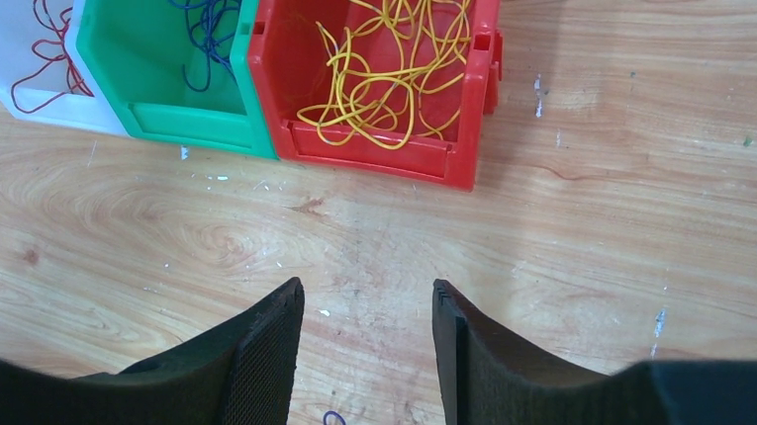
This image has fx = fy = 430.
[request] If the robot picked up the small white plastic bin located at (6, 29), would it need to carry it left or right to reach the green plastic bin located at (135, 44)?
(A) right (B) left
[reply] A
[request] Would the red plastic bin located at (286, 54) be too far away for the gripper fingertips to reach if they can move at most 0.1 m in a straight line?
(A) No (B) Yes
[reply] B
